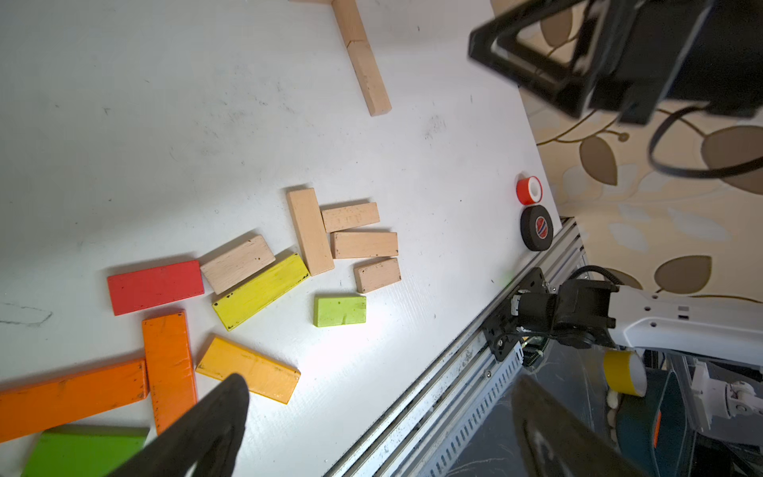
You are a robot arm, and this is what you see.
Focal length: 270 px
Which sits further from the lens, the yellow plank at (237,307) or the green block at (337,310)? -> the green block
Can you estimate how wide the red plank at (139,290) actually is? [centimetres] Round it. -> around 3 centimetres
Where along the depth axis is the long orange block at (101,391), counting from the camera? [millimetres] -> around 198 millimetres
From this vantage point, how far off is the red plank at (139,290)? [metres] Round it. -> around 0.21 metres
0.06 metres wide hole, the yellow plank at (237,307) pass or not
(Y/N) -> Y
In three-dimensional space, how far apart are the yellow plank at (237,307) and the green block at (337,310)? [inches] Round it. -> around 4 inches
